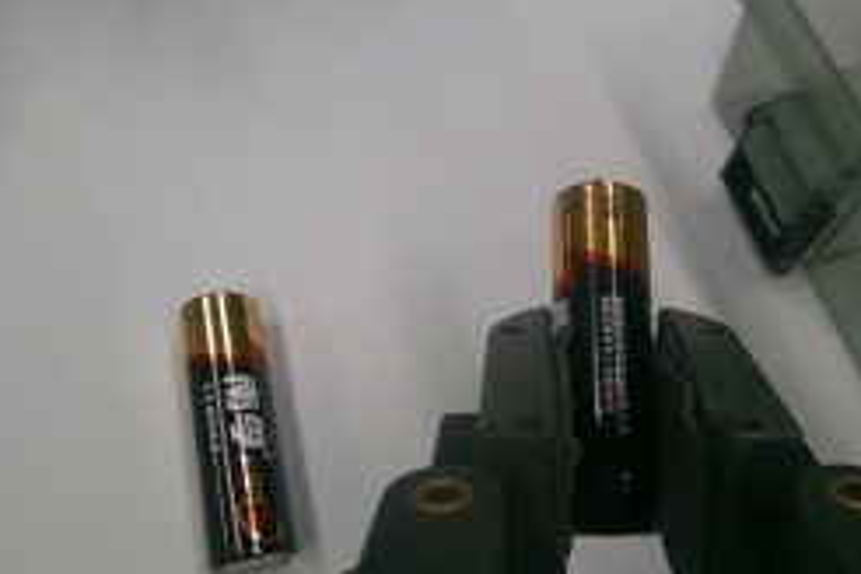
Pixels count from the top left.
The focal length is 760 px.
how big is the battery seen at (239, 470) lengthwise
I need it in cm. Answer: 4.9
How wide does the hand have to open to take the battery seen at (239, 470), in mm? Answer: 13
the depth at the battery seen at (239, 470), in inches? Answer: 5.0
